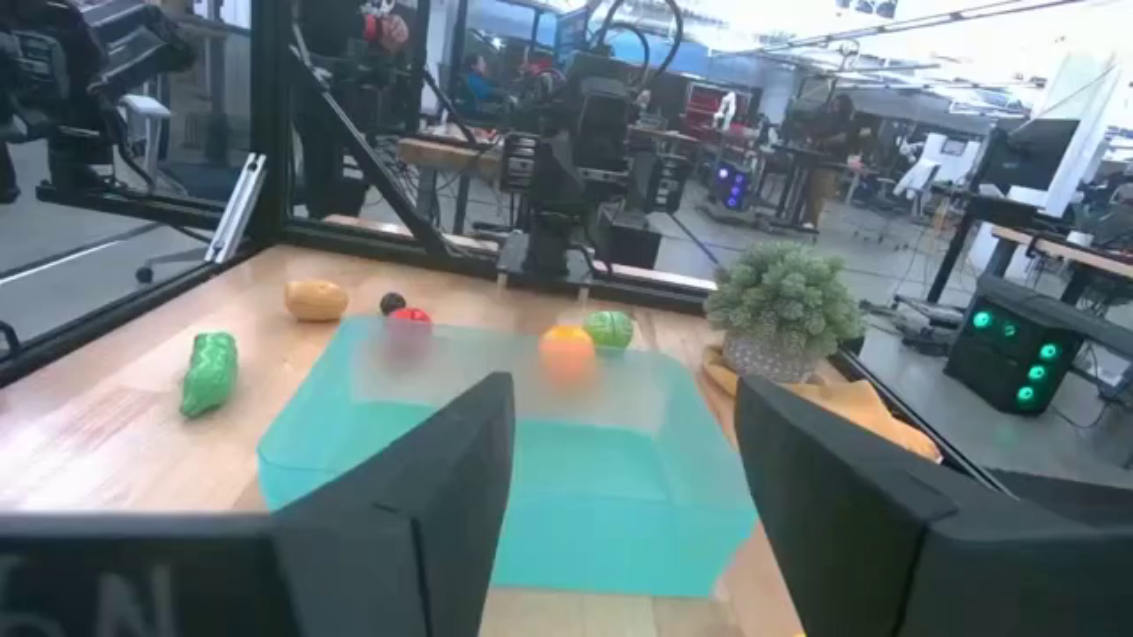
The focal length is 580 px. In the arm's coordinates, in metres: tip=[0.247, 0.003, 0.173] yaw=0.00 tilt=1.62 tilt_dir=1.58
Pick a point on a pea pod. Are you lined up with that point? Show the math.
Pea pod: at (209, 379)
Spot straight below the gripper: below the image
Offset right in the image ≈ -0.228 m
Offset up in the image ≈ 0.255 m
Image right, in the arm's axes = (cos(yaw), sin(yaw)) = (cos(0.00), sin(0.00)) = (1.000, 0.000)
Image up, in the arm's axes = (-sin(yaw), cos(yaw)) = (0.000, 1.000)
Move = offset right × image right + offset up × image up = -0.228 × (1.000, 0.000) + 0.255 × (0.000, 1.000) = (-0.228, 0.255) m
New position = tip + move = (0.247, 0.003) + (-0.228, 0.255) = (0.019, 0.258) m
Length of the move = √((-0.228)² + 0.255²) = 0.342 m
Lined up (within 0.02 m)? 0.342 ≥ 0.02, so no
